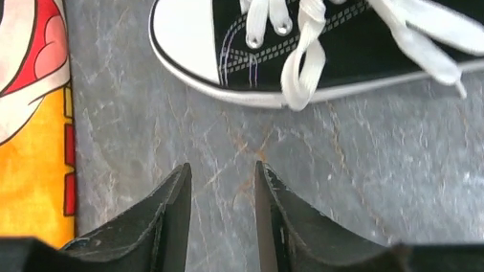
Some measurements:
From the fingertips, how far forward (along the gripper axis) is the toe cap at pixel <188, 19>? Round it. 11 cm
Need the left-right offset of the toe cap at pixel <188, 19> wrt the fingertips. Round it. left 2 cm
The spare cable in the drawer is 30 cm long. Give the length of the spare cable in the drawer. The spare cable in the drawer is 30 cm long.
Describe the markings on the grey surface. The grey surface is covered with scattered short, pale streaks and a few faint brownish marks.
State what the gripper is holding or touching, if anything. nothing
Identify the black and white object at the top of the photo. It is a black sneaker with white laces and a white toe.
